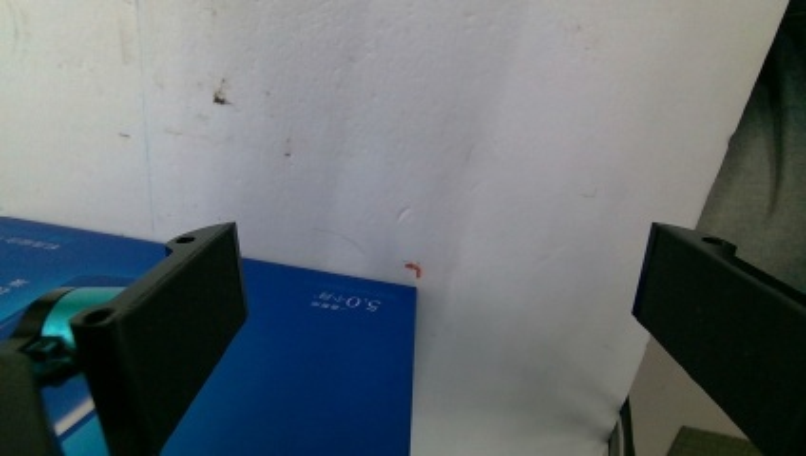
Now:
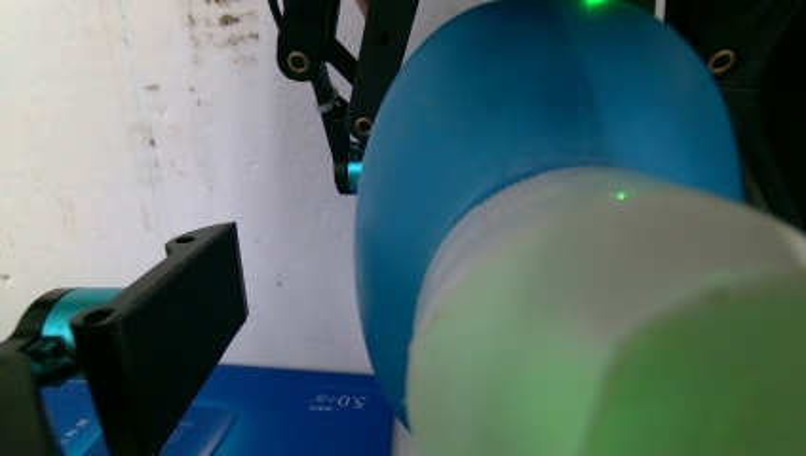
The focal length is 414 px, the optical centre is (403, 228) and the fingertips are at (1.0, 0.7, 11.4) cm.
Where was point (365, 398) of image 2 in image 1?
[380, 302]
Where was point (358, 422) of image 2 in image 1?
[371, 324]
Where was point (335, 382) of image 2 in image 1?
[342, 283]
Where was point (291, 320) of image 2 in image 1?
[297, 203]
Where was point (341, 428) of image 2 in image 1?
[350, 328]
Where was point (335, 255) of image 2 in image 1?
[362, 123]
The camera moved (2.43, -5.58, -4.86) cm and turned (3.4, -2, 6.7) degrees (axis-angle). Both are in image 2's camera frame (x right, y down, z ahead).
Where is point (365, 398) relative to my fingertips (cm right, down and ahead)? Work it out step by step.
In image 1: (380, 302)
Lens distortion: small
Without the rotation = (380, 302) rotated by (-3.4, 2, -6.7) degrees = (405, 329)
Parallax in y = 329 − 398 = -69 px
Pixels from centre = 329 − 228 = 101 px
Depth = (focal length × move down − pixels from centre × move ahead) / parallax = (414 × (-5.58) − 101 × (-4.86)) / (-69) = (-2310.12 − (-490.86)) / (-69) = -1819.26 / (-69) = 26.4 cm
Right of the camera = (x − centre x) × depth / focal length = (365 − 403) × 26.4 / 414 = -2.4 cm
Down from the camera = (y − centre y) × depth / focal length = (398 − 228) × 26.4 / 414 = 10.8 cm
From the fingertips = (right, down, depth) − fingertips = (-2.4, 10.8, 26.4) − (1.0, 0.7, 11.4) = (-3.4, 10.1, 15.0) cm
Between the fingers? no
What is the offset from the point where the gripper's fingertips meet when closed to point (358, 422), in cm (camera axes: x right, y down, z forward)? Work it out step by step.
In image 1: (371, 324)
Lens distortion: small
Without the rotation = (371, 324) rotated by (-3.4, 2, -6.7) degrees = (398, 352)
Parallax in y = 352 − 422 = -70 px
Pixels from centre = 352 − 228 = 124 px
Depth = (focal length × move down − pixels from centre × move ahead) / parallax = (414 × (-5.58) − 124 × (-4.86)) / (-70) = (-2310.12 − (-602.64)) / (-70) = -1707.48 / (-70) = 24.4 cm
Right of the camera = (x − centre x) × depth / focal length = (358 − 403) × 24.4 / 414 = -2.7 cm
Down from the camera = (y − centre y) × depth / focal length = (422 − 228) × 24.4 / 414 = 11.4 cm
From the fingertips = (right, down, depth) − fingertips = (-2.7, 11.4, 24.4) − (1.0, 0.7, 11.4) = (-3.7, 10.7, 13.0) cm
Between the fingers? no
